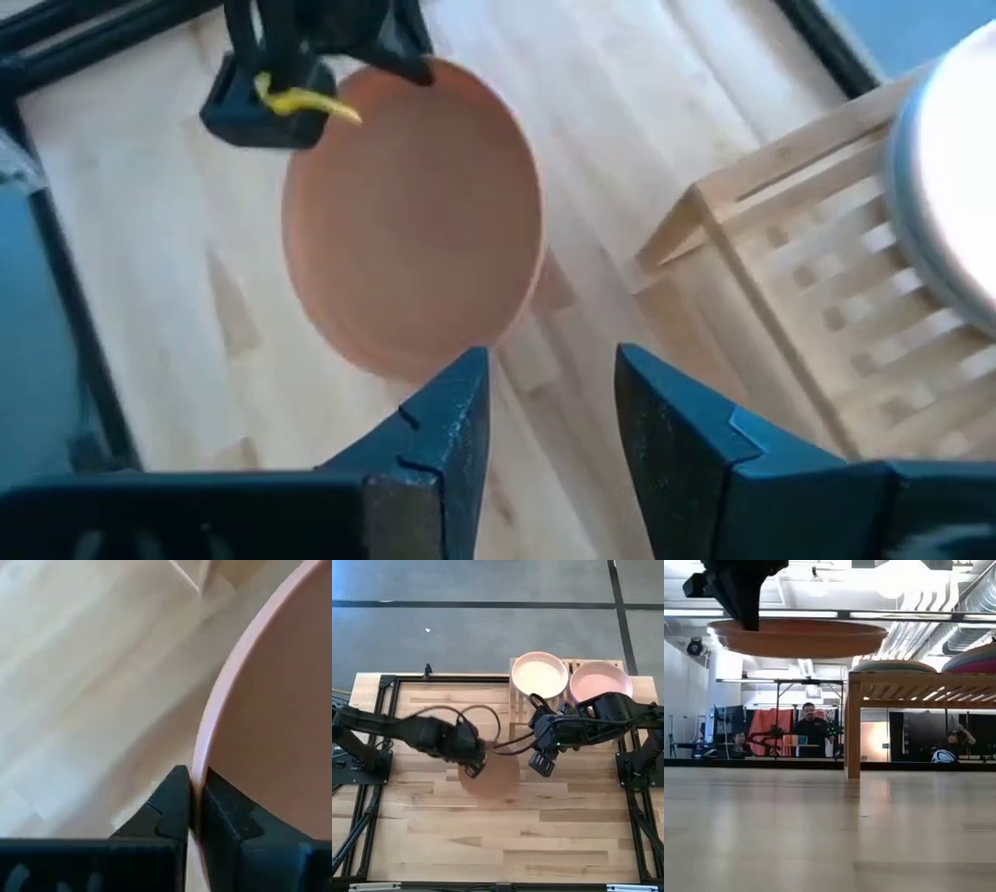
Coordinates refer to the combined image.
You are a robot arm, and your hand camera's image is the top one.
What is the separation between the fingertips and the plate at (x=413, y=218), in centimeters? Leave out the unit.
20.9

